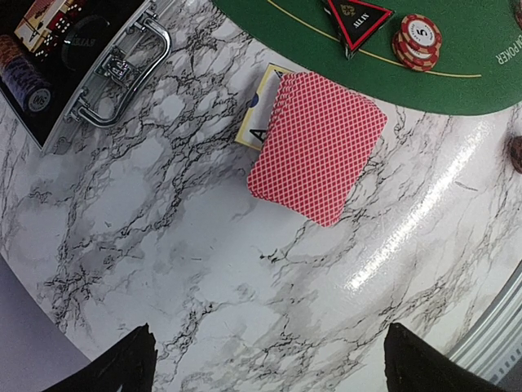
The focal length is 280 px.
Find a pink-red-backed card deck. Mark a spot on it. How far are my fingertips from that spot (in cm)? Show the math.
Where the fingertips would meet: pixel (268, 345), depth ≈ 9.3 cm
Pink-red-backed card deck: pixel (318, 145), depth ≈ 17.3 cm
Forward = object depth − fingertip depth = 17.3 − 9.3 = 8.0 cm
Right of the fingertips ≈ 3.3 cm
Down from the fingertips ≈ -8.9 cm
Total distance = √(forward² + right² + down²) = √(8.0² + 3.3² + (-8.9)²) = 12.4 cm
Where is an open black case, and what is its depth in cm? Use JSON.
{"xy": [81, 49], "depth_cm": 20.2}
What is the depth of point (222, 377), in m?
0.235
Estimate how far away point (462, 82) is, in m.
0.192
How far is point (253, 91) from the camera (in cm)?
20.9
